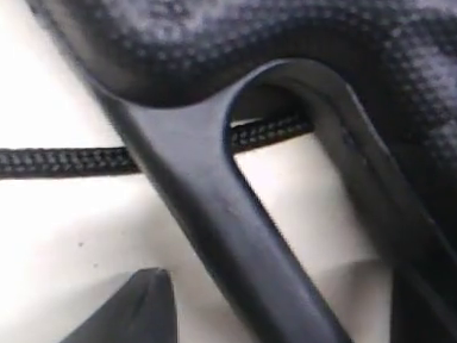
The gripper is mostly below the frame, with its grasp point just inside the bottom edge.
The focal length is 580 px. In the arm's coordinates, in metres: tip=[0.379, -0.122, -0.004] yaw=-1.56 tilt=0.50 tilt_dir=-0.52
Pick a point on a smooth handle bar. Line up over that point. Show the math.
Smooth handle bar: at (256, 276)
Spot straight below the gripper: (286, 334)
Gap right in the image: about -0.012 m
Gap up in the image: about 0.014 m
Image right, in the arm's axes = (cos(yaw), sin(yaw)) = (cos(-1.56), sin(-1.56)) = (0.011, -1.000)
Image up, in the arm's axes = (-sin(yaw), cos(yaw)) = (1.000, 0.011)
Move = gap right * image right + gap up * image up = -0.012 * (0.011, -1.000) + 0.014 * (1.000, 0.011) = (0.014, 0.012) m
New position = tip + move = (0.379, -0.122) + (0.014, 0.012) = (0.393, -0.110) m
Length of the move = sqrt(0.014^2 + 0.012^2) = 0.018 m
Lined up to begin with (within 0.02 m)? 0.018 < 0.02, so yes
